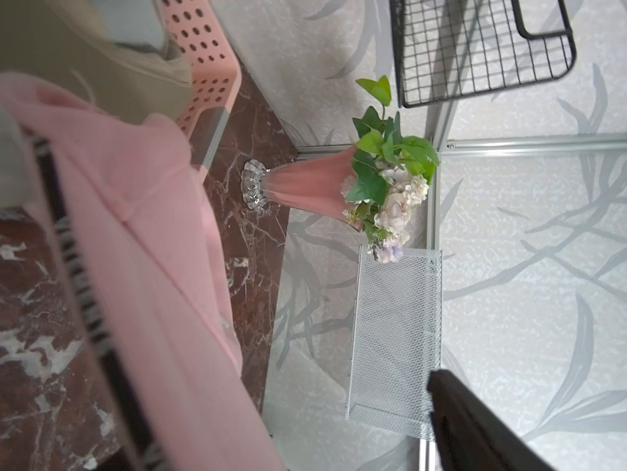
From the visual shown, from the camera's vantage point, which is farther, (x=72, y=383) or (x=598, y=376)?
(x=598, y=376)

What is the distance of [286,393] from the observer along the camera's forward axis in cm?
69.1

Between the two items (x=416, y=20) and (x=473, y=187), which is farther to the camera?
(x=473, y=187)

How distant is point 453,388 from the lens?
80 millimetres

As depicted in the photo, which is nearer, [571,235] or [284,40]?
[284,40]

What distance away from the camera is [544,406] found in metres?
0.540

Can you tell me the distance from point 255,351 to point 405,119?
2.021 ft

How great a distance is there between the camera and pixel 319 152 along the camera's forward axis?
78.7 centimetres

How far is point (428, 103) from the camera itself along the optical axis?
0.262m

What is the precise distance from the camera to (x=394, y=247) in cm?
48.5

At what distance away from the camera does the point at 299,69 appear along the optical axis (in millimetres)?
538

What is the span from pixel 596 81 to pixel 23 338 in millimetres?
878

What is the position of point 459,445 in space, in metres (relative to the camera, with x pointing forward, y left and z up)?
(0.076, -0.043, -0.058)

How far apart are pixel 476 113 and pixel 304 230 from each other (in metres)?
0.509

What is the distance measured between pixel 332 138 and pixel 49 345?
0.678 meters

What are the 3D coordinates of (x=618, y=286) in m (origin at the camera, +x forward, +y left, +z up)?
(0.549, -0.668, -0.103)

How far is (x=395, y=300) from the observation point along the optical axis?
66.2cm

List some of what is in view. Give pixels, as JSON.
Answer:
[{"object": "cap", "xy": [144, 228]}]
